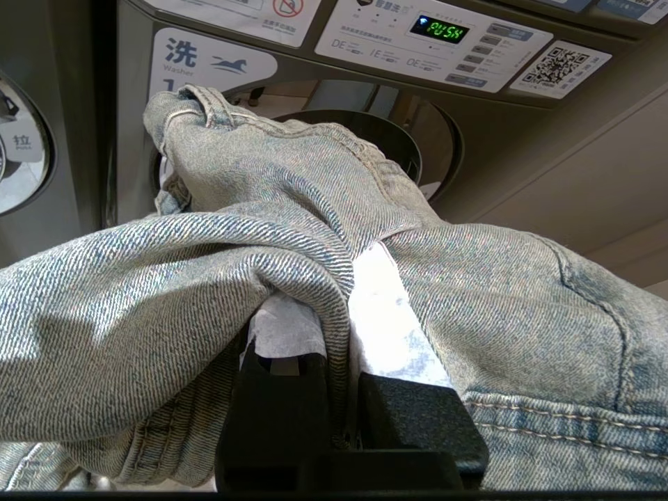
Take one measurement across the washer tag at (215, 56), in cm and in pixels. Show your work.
Real size ≈ 14.5 cm
Edge pixels: (151, 63), (266, 52)
Size in pixels = √((266 - 151)² + (63 - 52)²) = 116 px
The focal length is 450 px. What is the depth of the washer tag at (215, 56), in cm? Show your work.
Distance = focal length × real size / size in pixels = 450 × 14.5 / 116 = 56.2 cm
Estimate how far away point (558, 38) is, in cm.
57.5
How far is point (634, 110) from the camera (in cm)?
71.1
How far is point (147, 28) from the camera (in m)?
0.520
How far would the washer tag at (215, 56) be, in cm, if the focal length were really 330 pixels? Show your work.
Distance = focal length × real size / size in pixels = 330 × 14.5 / 116 = 41.2 cm
